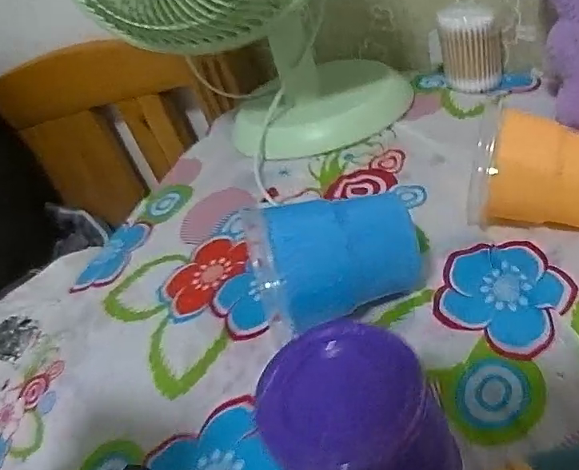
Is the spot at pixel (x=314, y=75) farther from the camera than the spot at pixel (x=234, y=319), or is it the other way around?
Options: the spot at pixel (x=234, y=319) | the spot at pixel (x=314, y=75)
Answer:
the spot at pixel (x=314, y=75)
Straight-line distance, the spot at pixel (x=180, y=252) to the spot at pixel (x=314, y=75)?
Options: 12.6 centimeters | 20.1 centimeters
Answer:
20.1 centimeters
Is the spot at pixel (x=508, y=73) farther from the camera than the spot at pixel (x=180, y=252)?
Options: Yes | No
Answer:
Yes
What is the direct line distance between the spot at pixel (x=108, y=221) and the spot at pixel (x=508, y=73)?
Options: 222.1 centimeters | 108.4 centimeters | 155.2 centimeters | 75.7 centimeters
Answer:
75.7 centimeters
